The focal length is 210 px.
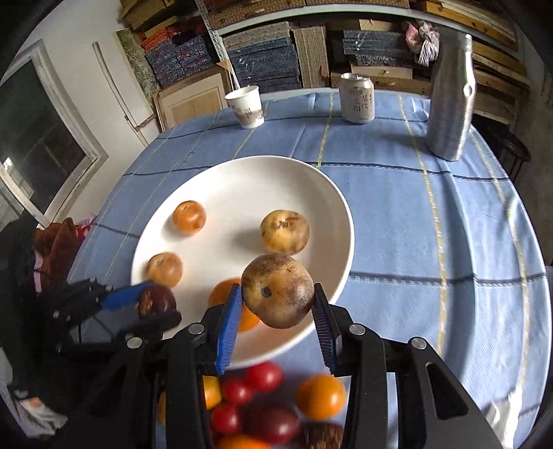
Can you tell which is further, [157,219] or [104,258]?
[104,258]

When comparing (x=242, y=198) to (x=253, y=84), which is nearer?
(x=242, y=198)

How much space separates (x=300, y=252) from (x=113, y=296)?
184 millimetres

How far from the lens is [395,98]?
34.4 centimetres

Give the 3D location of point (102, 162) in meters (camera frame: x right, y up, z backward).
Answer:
(-1.111, 0.462, -0.949)

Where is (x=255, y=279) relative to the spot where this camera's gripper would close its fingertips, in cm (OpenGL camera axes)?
(-1.3, 1.3, 1.6)

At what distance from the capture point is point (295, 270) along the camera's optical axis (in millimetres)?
111

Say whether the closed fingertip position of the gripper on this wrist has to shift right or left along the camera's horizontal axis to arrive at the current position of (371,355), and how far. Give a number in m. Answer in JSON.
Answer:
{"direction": "right", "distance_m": 0.030}

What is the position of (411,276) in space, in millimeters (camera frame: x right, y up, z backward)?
(129, -39, -173)

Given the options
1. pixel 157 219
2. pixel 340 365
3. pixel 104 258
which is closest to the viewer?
pixel 340 365

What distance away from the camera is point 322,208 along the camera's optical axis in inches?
8.64

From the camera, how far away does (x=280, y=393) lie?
14.5cm

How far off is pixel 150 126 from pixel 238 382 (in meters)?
1.690

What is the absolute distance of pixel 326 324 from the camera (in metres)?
0.081

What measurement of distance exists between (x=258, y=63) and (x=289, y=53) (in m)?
0.193

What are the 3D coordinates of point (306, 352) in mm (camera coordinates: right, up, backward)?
(24, -100, -163)

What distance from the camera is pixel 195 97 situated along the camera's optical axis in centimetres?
106.6

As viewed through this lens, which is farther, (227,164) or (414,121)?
(414,121)

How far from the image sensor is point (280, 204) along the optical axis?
0.832 ft

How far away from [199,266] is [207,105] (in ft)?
4.133

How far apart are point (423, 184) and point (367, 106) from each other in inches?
7.09

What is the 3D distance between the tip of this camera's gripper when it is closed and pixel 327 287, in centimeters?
5.1

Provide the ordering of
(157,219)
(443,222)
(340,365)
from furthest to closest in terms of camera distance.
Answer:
(157,219), (443,222), (340,365)

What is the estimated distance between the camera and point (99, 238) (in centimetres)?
34.3

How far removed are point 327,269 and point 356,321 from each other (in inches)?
2.13

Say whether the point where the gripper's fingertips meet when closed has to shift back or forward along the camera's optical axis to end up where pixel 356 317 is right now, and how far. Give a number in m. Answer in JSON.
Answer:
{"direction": "forward", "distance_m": 0.039}

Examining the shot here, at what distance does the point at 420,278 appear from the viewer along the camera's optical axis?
0.169 metres
